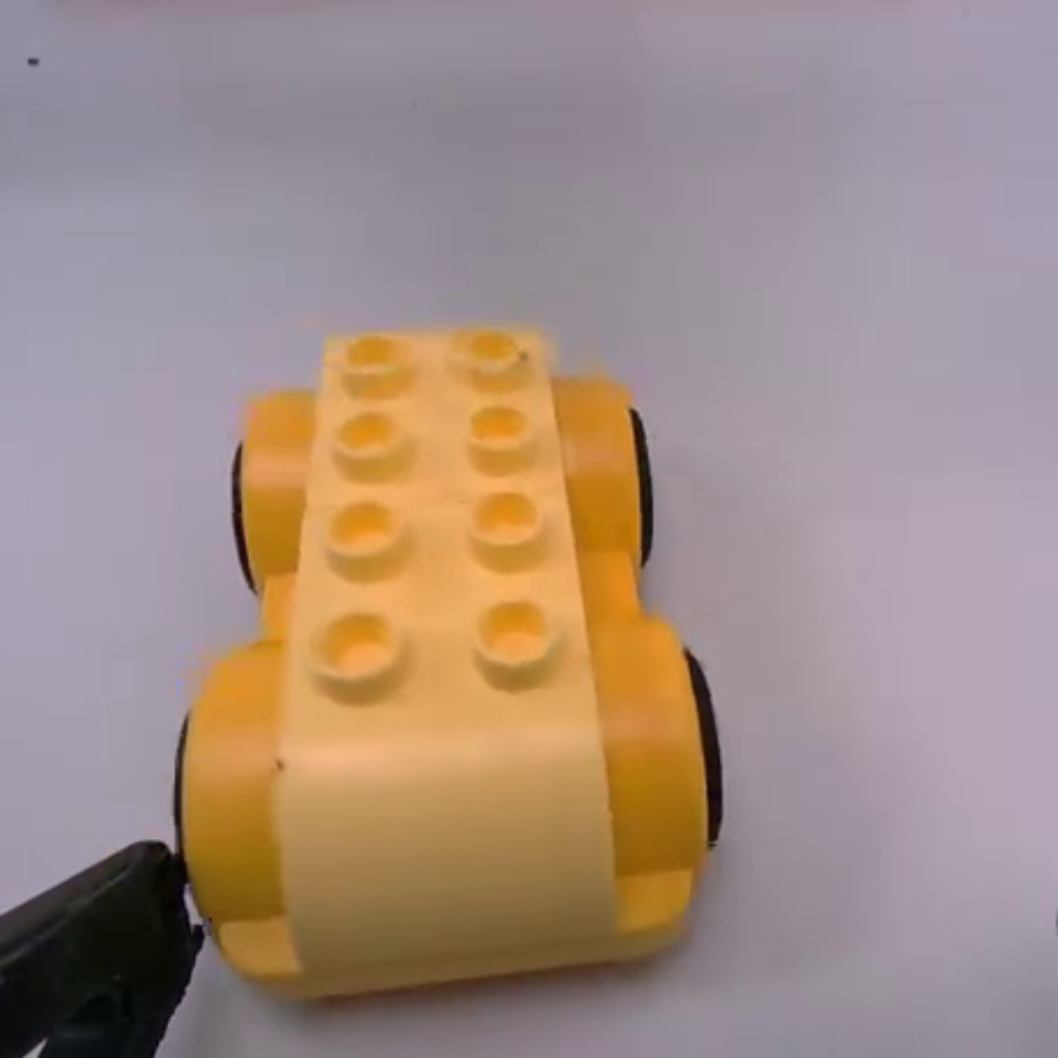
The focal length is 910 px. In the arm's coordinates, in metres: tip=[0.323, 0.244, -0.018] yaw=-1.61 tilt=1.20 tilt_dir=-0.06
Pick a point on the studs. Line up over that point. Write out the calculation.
Studs: at (514, 638)
Where the gripper would land: (625, 891)
Error right in the image ≈ -0.012 m
Error up in the image ≈ 0.021 m
Image right, in the arm's axes = (cos(yaw), sin(yaw)) = (cos(-1.61), sin(-1.61)) = (-0.039, -0.999)
Image up, in the arm's axes = (-sin(yaw), cos(yaw)) = (0.999, -0.039)
Move = error right × image right + error up × image up = -0.012 × (-0.039, -0.999) + 0.021 × (0.999, -0.039) = (0.021, 0.011) m
Target = tip + move = (0.323, 0.244) + (0.021, 0.011) = (0.344, 0.255) m
Length of the move = √(0.021² + 0.011²) = 0.024 m
Lined up before moving (within 0.02 m)? 0.024 ≥ 0.02, so no
